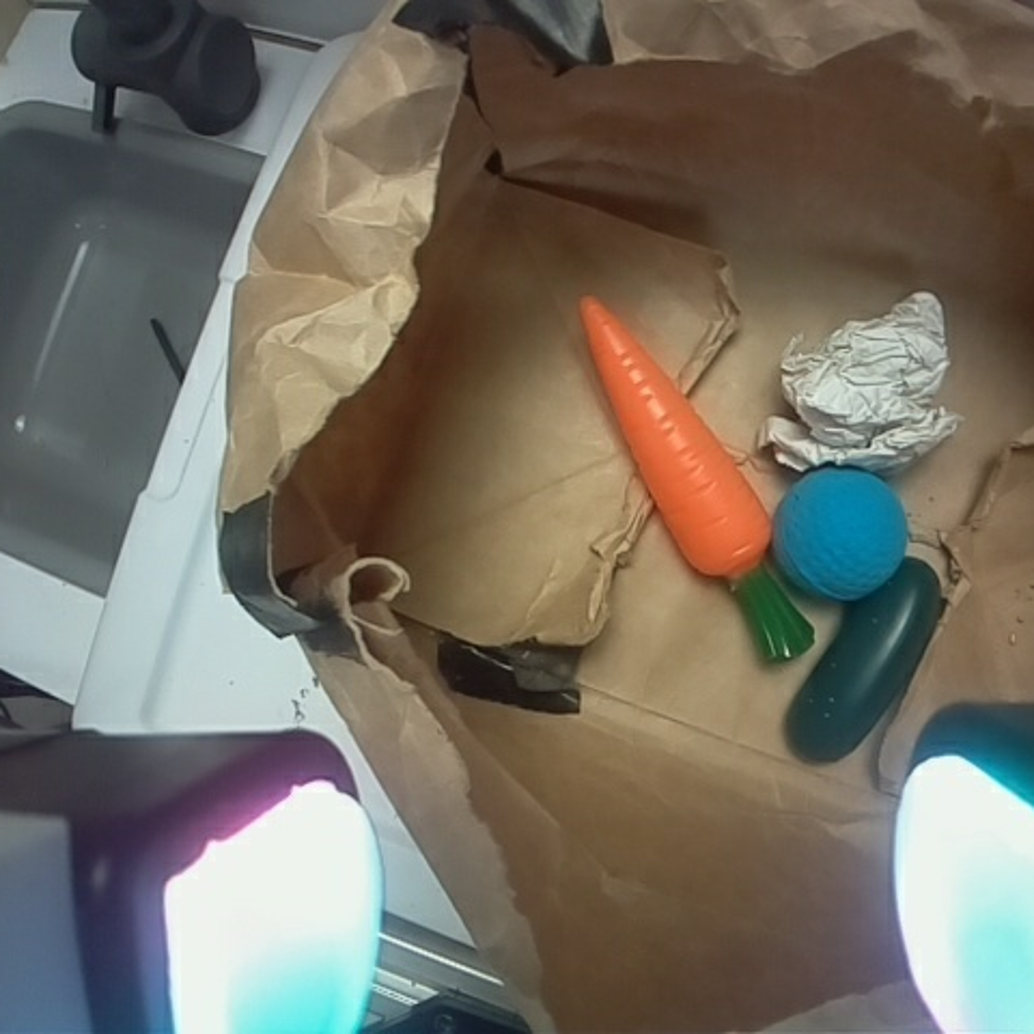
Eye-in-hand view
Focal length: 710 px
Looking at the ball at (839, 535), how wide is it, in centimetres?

3.7 centimetres, roughly.

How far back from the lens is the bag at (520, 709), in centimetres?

Roughly 22.8 centimetres from the viewpoint.

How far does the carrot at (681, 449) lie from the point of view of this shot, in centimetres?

Maybe 20.6 centimetres.

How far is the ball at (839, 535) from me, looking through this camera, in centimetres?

Its depth is about 19.9 centimetres.

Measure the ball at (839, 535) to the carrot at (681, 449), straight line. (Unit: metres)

That's roughly 0.050 metres.

